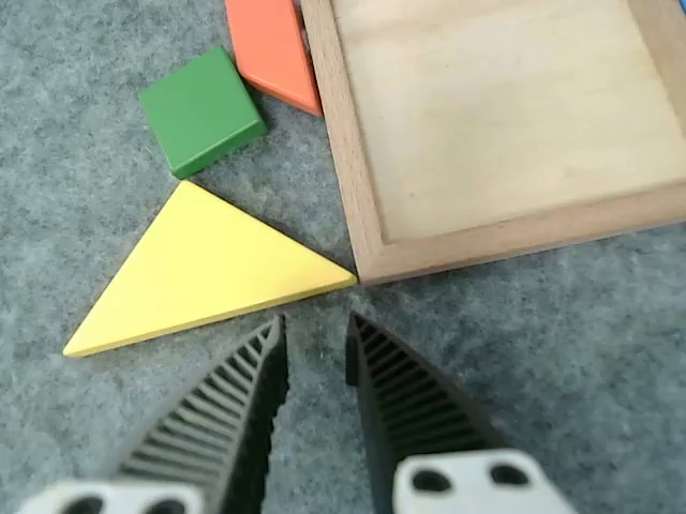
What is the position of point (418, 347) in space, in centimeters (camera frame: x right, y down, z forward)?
(2.3, 2.7, 14.5)

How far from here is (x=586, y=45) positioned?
15.3 cm

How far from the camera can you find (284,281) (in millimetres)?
145

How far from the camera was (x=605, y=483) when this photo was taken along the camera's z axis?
13.2 centimetres

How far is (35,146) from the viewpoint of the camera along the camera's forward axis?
0.176 metres

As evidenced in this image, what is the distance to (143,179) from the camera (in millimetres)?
168

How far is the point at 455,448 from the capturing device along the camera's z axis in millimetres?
85

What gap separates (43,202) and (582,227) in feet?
0.581

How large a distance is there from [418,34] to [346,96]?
3.3cm

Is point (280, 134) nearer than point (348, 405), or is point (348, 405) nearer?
point (348, 405)

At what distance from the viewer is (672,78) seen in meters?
0.146

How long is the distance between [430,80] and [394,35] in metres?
0.019

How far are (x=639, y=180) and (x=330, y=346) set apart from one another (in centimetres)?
10.4

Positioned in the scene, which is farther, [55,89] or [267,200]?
[55,89]

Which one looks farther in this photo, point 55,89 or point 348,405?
point 55,89

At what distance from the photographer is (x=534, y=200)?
149 millimetres

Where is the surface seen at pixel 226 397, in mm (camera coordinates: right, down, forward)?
(-22, 28, 95)

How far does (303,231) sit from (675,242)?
112 millimetres

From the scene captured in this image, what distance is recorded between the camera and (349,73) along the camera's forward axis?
164 millimetres

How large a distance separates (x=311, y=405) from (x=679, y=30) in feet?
0.530

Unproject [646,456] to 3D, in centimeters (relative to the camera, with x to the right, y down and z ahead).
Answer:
(8.3, 5.4, 13.2)
